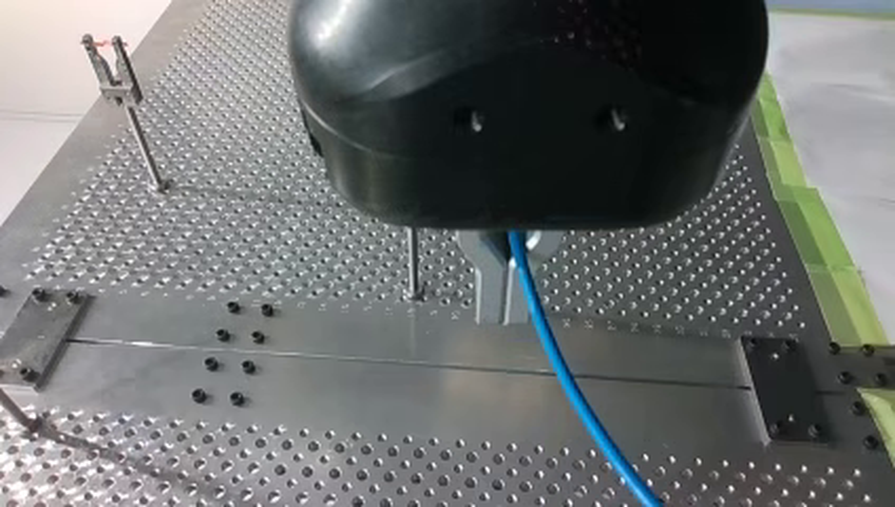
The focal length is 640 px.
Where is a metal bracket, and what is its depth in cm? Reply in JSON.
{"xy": [32, 343], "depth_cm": 53.8}
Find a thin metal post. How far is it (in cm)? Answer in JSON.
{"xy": [159, 184], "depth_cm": 67.4}
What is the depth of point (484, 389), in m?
0.529
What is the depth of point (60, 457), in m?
0.476
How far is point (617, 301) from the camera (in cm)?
59.6
